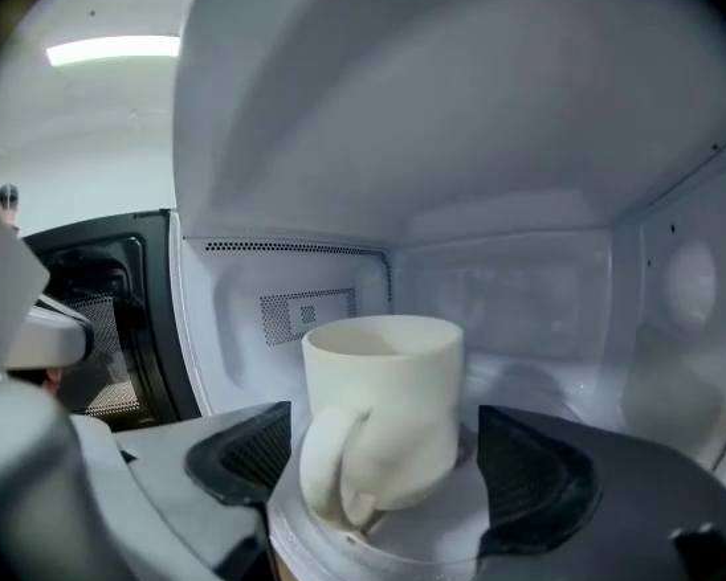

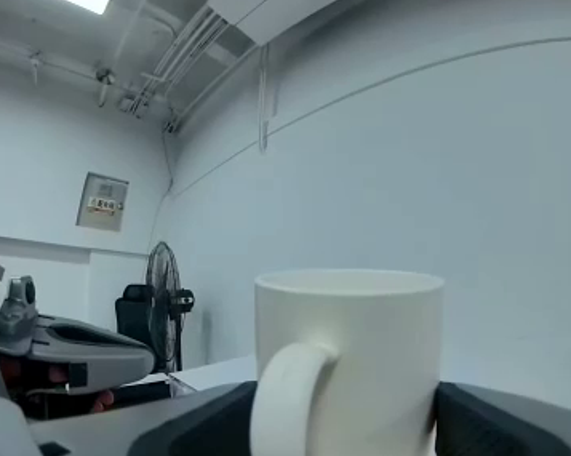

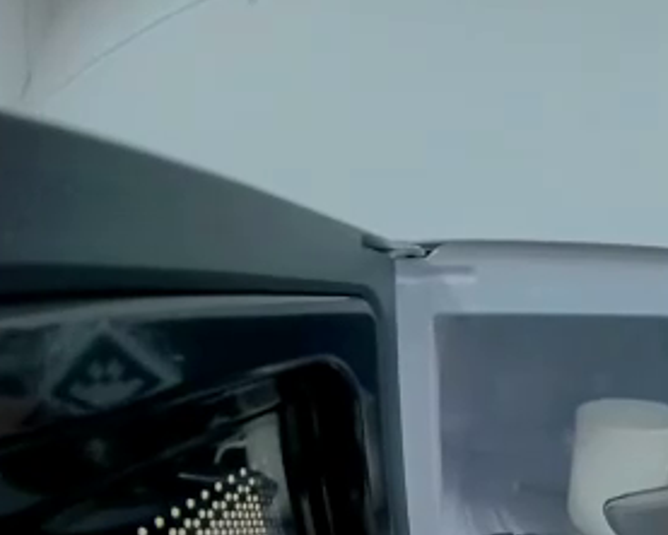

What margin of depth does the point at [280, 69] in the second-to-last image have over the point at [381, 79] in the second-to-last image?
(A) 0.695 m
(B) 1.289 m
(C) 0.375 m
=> A
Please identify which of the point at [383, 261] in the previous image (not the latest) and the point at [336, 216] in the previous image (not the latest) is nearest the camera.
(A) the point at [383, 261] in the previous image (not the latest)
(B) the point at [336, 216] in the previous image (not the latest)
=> A
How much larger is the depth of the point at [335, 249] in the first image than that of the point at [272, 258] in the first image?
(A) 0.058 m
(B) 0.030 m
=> A
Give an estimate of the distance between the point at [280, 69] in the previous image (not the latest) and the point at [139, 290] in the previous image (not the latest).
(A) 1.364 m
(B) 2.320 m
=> B
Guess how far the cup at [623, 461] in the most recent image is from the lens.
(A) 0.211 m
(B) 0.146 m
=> B
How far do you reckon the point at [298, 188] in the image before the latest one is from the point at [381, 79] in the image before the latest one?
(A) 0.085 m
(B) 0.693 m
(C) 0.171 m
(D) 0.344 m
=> B
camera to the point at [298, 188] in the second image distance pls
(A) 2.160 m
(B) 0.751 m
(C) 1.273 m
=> C
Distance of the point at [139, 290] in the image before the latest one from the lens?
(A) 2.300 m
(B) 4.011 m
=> A
